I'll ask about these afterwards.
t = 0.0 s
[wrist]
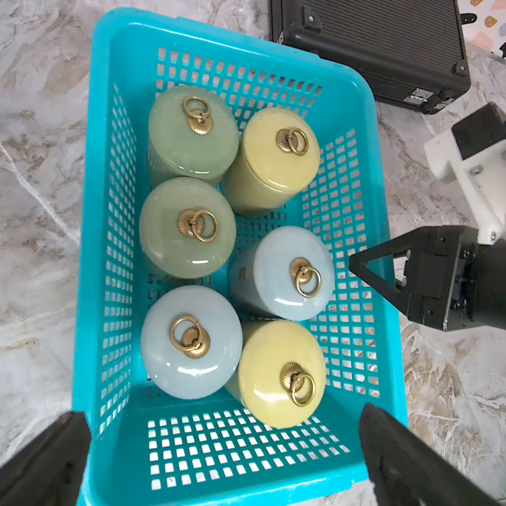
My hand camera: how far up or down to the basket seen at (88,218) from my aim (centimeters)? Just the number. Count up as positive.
+2.8
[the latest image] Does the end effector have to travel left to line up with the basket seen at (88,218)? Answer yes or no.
yes
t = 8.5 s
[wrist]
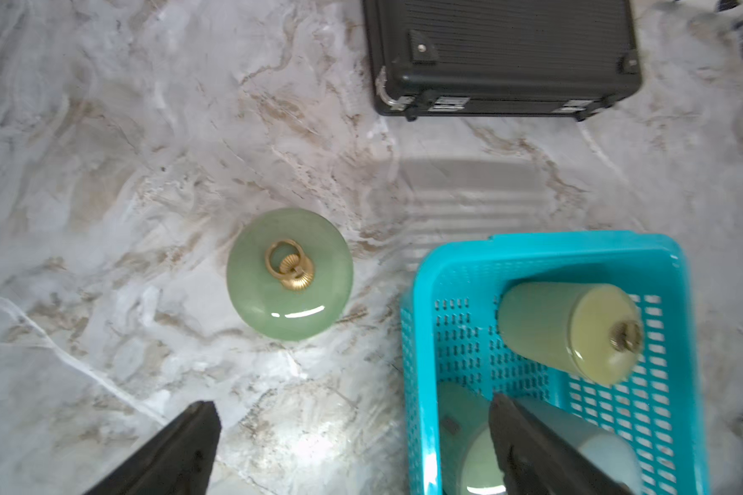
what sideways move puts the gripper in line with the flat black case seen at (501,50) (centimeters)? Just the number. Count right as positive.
+13.4
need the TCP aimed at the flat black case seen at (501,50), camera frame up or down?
up
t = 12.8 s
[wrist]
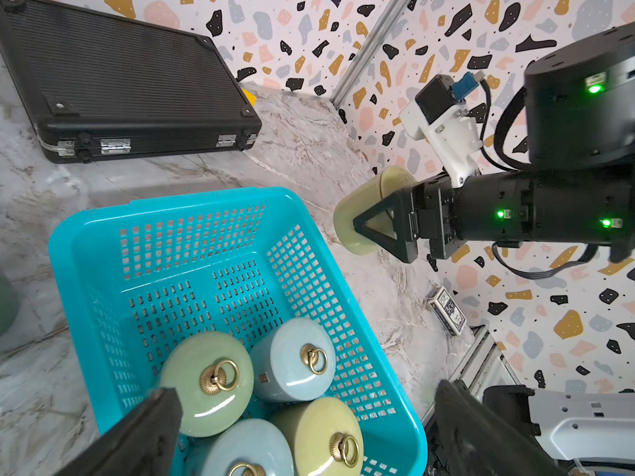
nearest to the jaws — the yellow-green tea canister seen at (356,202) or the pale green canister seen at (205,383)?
pale green canister
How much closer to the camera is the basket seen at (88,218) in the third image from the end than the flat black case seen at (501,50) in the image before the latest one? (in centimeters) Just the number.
7.1
